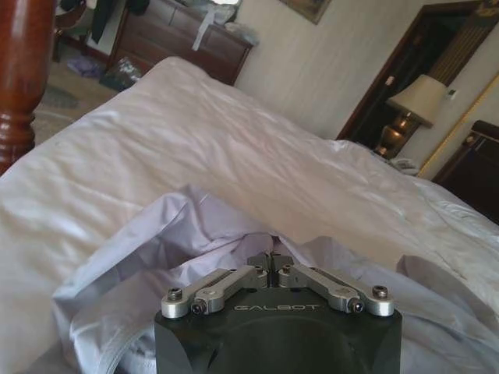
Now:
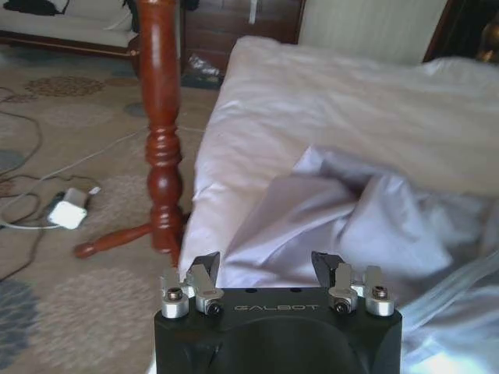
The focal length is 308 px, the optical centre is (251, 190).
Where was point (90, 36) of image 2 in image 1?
out of view
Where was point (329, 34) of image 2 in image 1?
[265, 87]
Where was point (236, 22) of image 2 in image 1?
[180, 43]
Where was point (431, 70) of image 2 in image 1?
[337, 147]
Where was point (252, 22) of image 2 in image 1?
[195, 49]
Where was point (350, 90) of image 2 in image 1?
[252, 141]
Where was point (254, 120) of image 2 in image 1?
[119, 139]
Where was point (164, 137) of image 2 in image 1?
[8, 126]
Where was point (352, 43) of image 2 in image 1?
[283, 102]
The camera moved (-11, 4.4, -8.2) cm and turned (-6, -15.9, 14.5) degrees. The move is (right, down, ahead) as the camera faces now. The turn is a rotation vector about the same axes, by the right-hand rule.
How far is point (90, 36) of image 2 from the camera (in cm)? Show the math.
In image 1: out of view, so can't triangulate
Estimated depth ≈ 276.0 cm
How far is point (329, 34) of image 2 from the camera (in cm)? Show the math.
In image 1: (265, 87)
Lens distortion: small
With the camera's turn undone = (265, 87) rotated by (6, 15.9, -14.5) degrees = (322, 33)
Disparity in x = 322 - 329 = -7 px, too small to triangulate
Estimated depth ≈ 347.6 cm
